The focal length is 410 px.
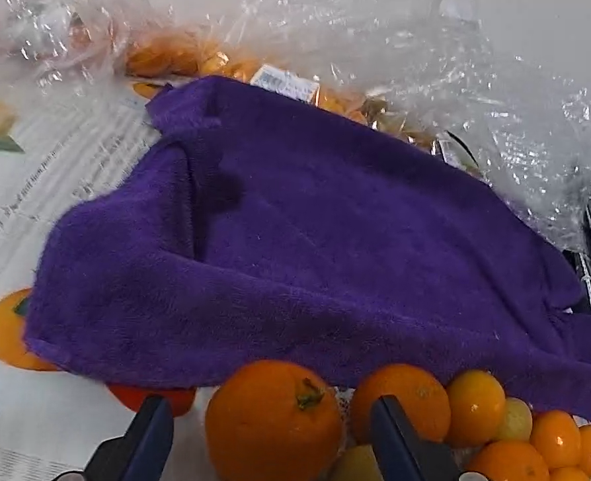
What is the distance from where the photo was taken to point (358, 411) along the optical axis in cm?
13.9

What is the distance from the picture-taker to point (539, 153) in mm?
367

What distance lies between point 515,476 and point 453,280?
0.483 feet

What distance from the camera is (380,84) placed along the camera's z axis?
0.396m

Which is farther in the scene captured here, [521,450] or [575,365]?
[575,365]

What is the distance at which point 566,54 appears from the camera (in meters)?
0.443

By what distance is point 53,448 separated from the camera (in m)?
0.095

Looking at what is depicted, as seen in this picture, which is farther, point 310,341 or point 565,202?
point 565,202

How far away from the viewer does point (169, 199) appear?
0.498 ft

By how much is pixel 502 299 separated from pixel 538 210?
0.488 feet

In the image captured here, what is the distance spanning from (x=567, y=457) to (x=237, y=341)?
0.177 meters

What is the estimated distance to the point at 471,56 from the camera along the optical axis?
0.376m

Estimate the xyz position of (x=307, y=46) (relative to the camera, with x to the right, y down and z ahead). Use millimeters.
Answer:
(14, -196, 377)

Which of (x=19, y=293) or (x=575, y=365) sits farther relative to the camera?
(x=575, y=365)

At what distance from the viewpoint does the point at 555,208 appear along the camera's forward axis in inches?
14.18

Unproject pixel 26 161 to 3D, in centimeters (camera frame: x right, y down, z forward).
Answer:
(-14.7, -4.9, 18.7)

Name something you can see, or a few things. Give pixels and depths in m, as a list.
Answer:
- large orange [274,425]: 0.102 m
- purple towel [313,243]: 0.219 m

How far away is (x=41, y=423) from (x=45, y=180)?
0.132 m
